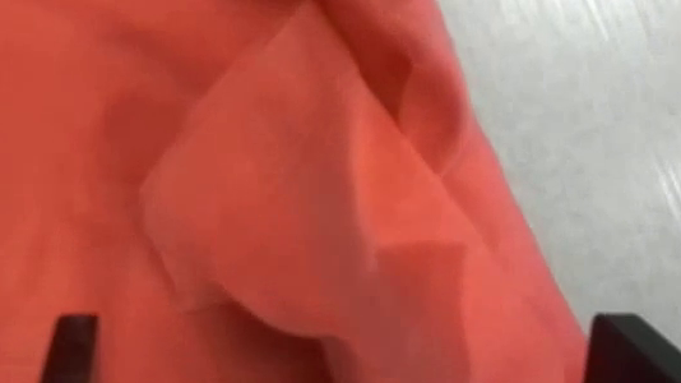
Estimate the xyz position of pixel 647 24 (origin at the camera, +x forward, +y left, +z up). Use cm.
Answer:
(21.1, -6.2, 3.4)

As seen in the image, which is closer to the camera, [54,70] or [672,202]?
[54,70]

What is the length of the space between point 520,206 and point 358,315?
6.2cm

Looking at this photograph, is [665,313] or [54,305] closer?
[54,305]

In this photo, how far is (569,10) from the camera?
0.681ft

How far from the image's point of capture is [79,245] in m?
0.192

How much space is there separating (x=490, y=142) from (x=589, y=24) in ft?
0.117

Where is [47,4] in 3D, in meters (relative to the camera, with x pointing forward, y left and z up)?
(0.178, 0.057, 0.037)

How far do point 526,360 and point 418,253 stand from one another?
0.030m

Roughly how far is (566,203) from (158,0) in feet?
0.330

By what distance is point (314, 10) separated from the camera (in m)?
0.176

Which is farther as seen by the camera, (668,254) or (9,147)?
(668,254)

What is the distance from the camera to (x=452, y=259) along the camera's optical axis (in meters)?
0.177

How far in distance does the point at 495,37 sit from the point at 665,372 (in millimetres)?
85

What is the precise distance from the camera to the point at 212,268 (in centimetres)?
17.5

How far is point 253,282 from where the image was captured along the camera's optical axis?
0.568ft

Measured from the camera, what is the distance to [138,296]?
195mm

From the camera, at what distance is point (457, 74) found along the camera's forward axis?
0.177 metres

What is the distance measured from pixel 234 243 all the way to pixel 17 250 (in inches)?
2.03

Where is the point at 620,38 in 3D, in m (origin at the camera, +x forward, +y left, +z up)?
(0.211, -0.057, 0.031)

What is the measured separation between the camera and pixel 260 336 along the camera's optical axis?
20.0cm
